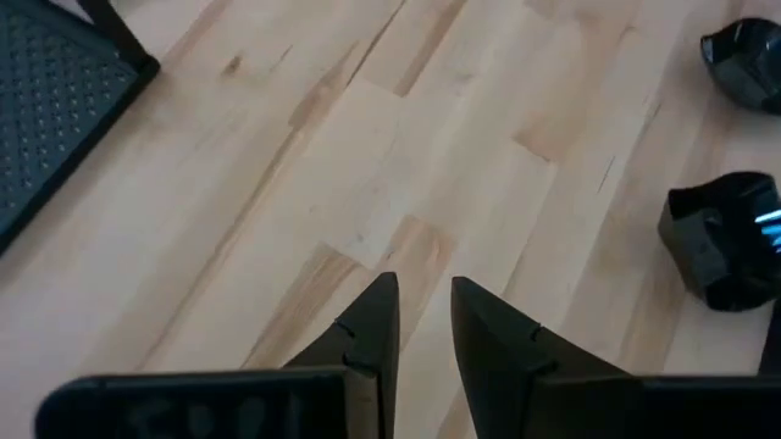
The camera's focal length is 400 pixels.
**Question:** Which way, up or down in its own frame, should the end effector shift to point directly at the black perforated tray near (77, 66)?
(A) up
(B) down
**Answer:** A

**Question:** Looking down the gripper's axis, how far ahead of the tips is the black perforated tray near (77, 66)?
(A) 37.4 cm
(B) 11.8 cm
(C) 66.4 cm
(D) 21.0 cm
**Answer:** D

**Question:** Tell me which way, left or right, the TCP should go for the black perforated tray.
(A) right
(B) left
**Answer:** B

